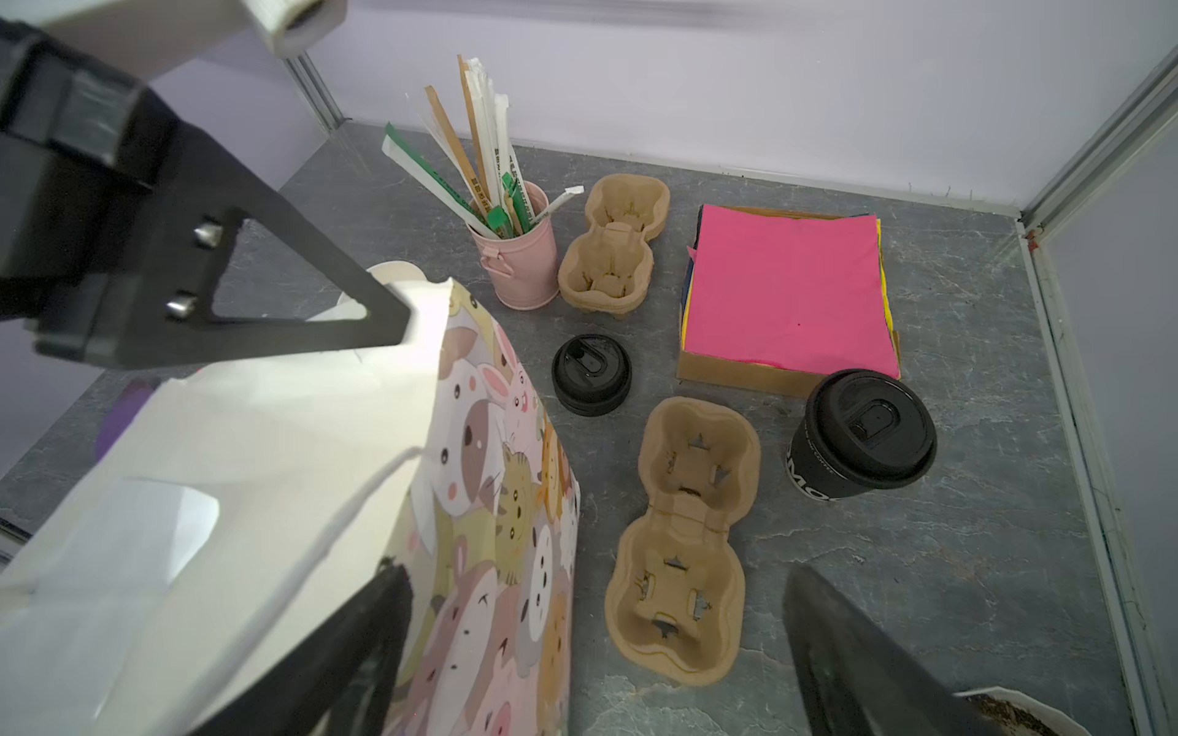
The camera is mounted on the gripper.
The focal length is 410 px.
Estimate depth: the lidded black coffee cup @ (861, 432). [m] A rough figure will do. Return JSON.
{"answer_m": 0.31}

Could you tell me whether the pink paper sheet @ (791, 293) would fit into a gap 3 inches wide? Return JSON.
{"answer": false}

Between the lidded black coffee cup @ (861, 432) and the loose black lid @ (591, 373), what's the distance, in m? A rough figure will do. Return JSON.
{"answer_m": 0.25}

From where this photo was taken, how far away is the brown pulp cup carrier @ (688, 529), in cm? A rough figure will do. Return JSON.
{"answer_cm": 36}

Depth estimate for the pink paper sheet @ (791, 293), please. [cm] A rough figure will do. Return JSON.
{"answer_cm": 46}

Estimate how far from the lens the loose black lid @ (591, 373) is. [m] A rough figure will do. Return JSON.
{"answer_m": 0.45}

